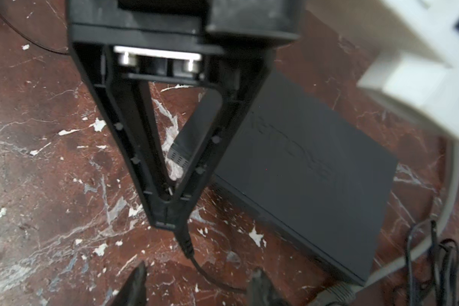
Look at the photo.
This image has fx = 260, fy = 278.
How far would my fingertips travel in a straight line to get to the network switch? The network switch is 13.0 cm away.
